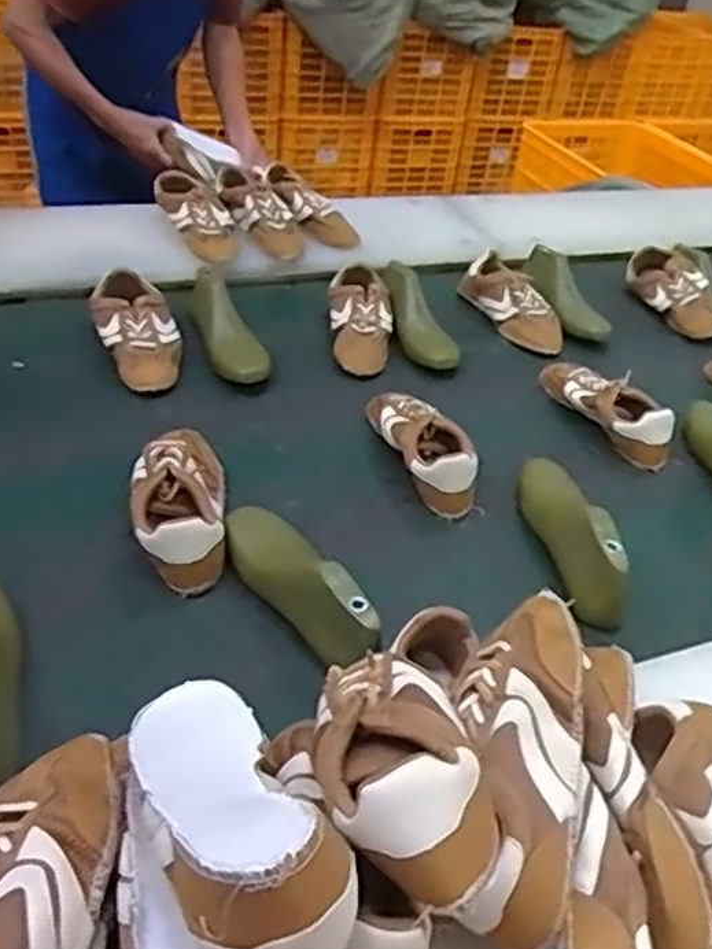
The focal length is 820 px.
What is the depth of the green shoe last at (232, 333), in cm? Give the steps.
Edge pixels: (198, 270), (264, 383)
Physical size ≈ 18.0 cm
Size in the image = sqrt((264 - 198)^2 + (383 - 270)^2) = 131 px
Distance from the camera = focal length * physical size / size in the image = 820 * 18.0 / 131 = 112.7 cm
